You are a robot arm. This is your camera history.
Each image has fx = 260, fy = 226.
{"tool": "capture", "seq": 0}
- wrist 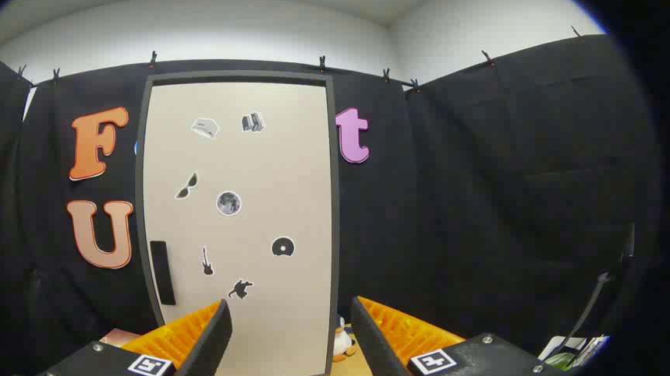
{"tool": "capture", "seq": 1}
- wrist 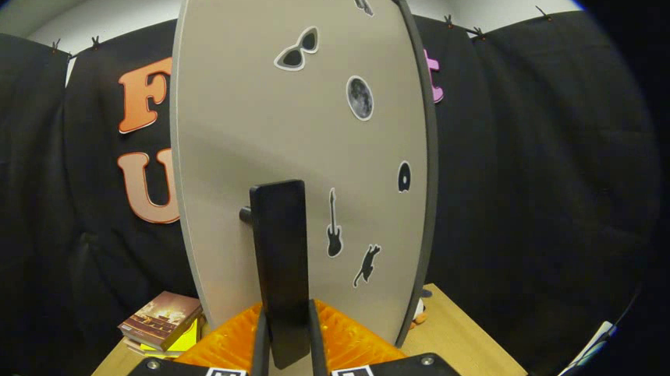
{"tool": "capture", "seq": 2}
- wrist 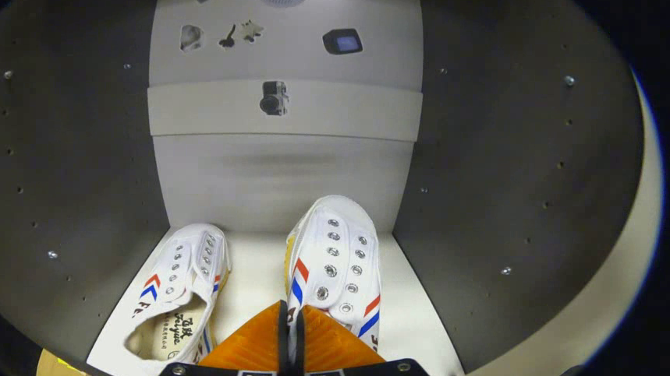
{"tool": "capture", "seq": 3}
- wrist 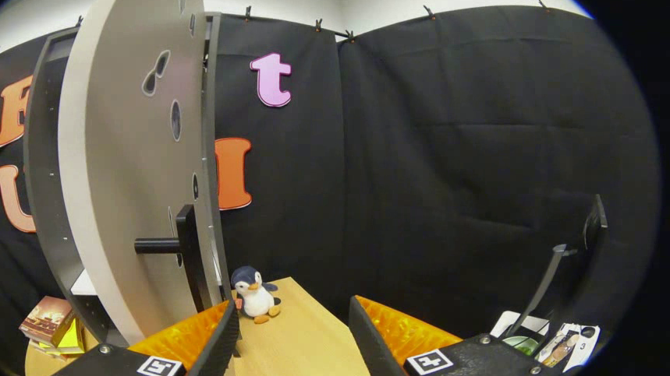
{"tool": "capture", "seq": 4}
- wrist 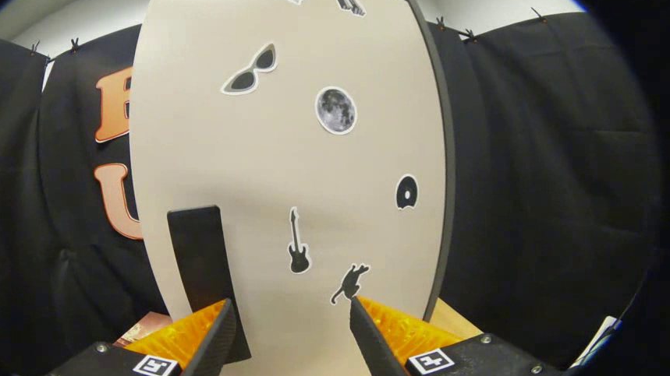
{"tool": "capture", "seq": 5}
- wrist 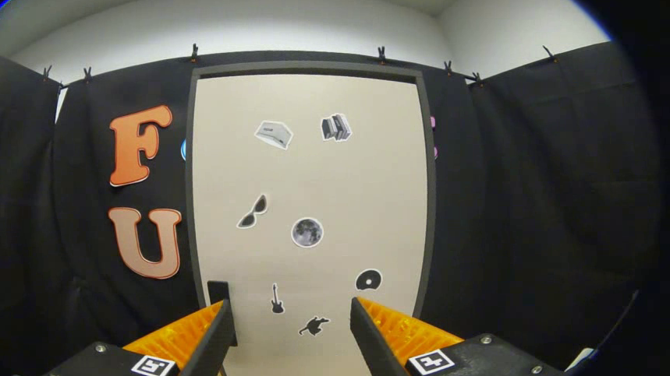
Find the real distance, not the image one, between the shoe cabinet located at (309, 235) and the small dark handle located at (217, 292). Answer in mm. about 163 millimetres
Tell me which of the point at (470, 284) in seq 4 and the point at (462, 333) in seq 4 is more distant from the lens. the point at (470, 284) in seq 4
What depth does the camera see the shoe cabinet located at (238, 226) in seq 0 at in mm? about 413 millimetres
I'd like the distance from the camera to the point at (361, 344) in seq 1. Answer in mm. about 97 millimetres
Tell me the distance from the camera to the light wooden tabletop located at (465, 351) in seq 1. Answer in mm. about 520 millimetres
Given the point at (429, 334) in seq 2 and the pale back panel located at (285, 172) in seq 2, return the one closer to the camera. the point at (429, 334) in seq 2
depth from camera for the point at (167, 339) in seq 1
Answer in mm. about 417 millimetres
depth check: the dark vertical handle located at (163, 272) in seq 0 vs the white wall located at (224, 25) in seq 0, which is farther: the white wall
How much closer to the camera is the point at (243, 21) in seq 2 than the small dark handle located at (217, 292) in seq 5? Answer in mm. 71 millimetres
